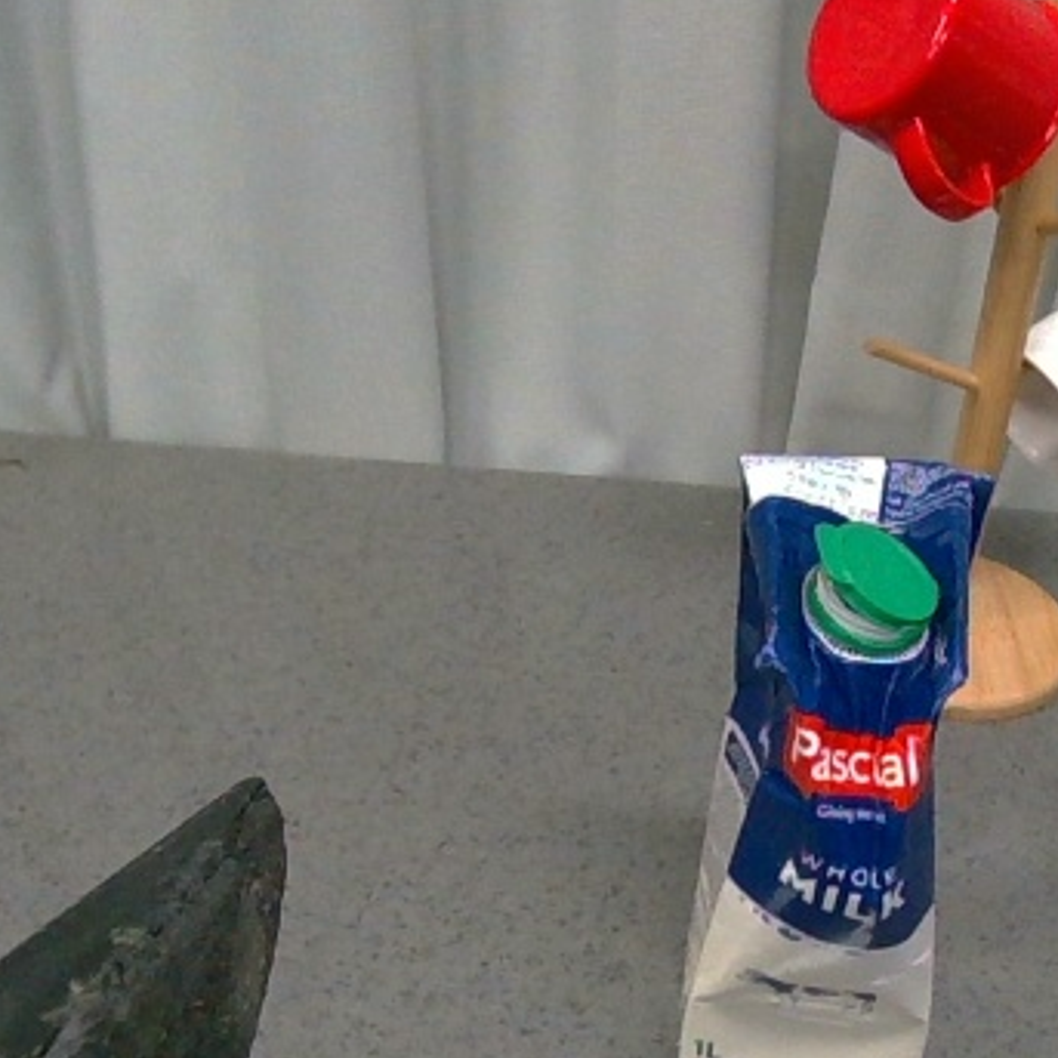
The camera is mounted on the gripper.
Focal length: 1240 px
Would the red cup overhang the gripper more than the green cap at (871, 596) does?

yes

Shooting from very close at one fixed distance, which of the red cup or the green cap at (871, 596) would need fewer photos stitched together to cover all of it?

the green cap

If the red cup were shoved to the left across the picture, would it head toward the edge or the middle?

the middle

If the photo were a map with north at the top, would the green cap at (871, 596) be south of the red cup?

yes

